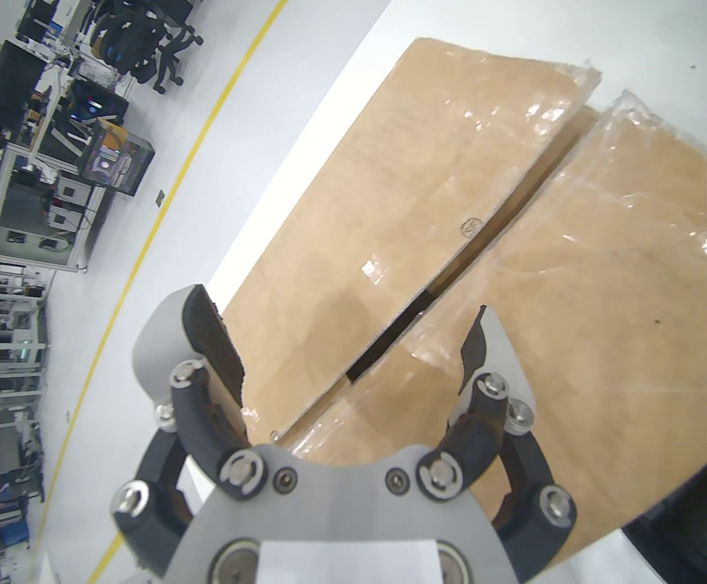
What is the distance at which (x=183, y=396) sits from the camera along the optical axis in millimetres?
75

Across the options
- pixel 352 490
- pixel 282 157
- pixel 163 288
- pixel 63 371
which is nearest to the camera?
pixel 352 490

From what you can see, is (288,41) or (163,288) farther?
(163,288)

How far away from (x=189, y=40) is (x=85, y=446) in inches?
143.97

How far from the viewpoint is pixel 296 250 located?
0.190 metres

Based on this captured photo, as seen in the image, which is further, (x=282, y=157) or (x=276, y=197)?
(x=282, y=157)

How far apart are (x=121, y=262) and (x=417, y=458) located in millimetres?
2872

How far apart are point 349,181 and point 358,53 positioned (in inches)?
14.42

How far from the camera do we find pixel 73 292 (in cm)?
277.8

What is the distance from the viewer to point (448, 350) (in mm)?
129

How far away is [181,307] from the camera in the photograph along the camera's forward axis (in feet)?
0.294

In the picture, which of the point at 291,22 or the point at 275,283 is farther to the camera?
the point at 291,22

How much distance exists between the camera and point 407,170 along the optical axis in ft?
0.490

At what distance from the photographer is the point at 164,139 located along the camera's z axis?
6.674 feet

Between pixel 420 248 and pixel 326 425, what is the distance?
11.6 centimetres

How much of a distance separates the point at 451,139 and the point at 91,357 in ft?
10.913

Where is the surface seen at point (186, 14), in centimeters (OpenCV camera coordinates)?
(-145.6, -259.0, 218.8)

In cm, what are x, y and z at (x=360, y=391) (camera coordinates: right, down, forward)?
(1.0, 5.5, 14.9)

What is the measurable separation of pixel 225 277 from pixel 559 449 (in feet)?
1.667

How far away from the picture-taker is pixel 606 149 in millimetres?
107

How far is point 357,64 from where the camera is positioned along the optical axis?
1.265 ft

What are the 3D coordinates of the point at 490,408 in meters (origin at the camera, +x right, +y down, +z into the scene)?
(0.043, 0.033, 0.076)

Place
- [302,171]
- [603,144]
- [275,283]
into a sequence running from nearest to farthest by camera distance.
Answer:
[603,144] < [275,283] < [302,171]
